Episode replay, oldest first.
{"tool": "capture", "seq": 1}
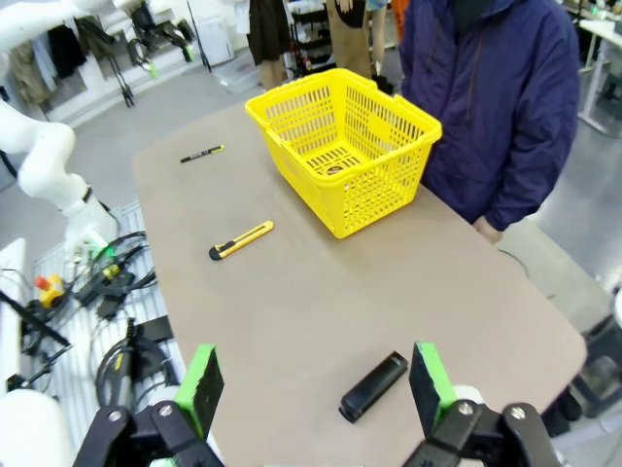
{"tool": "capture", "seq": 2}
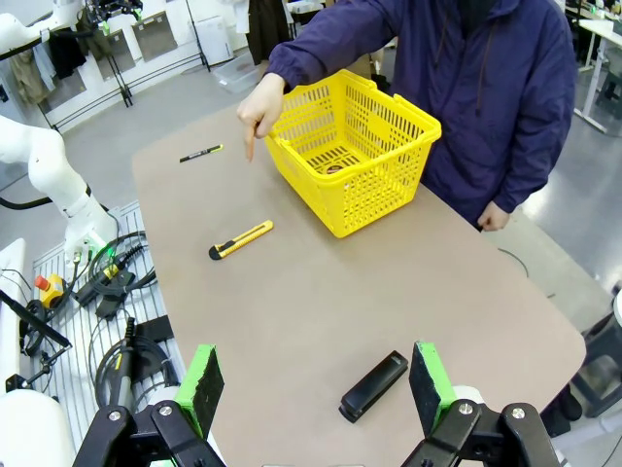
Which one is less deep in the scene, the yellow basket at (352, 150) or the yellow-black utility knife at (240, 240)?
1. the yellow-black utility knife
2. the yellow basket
1.
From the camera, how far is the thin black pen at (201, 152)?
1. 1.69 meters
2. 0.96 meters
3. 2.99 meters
2.
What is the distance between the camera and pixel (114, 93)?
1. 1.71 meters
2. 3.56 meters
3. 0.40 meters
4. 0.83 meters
2.
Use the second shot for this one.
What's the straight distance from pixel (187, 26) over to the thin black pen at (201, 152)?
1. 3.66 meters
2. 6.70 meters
1.
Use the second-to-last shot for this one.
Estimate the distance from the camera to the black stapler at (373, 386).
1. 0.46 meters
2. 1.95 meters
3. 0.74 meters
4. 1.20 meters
1.
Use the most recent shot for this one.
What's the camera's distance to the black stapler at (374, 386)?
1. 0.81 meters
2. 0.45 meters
2.
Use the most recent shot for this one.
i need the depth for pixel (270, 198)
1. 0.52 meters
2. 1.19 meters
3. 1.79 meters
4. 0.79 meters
4.
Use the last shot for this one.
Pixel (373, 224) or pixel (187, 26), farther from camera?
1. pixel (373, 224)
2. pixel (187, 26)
2.
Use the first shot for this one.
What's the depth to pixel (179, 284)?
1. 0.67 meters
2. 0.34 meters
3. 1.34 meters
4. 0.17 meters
1.
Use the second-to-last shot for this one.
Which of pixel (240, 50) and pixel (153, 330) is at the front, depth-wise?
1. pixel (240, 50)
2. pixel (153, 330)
2.
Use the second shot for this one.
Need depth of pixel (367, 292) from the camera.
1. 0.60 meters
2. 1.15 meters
1.
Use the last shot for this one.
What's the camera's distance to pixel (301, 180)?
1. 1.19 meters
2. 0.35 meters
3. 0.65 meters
3.
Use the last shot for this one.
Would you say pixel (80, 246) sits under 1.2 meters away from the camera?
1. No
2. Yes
2.
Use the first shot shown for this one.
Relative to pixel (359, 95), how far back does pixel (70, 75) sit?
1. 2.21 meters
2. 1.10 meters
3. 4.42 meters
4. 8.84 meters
1.
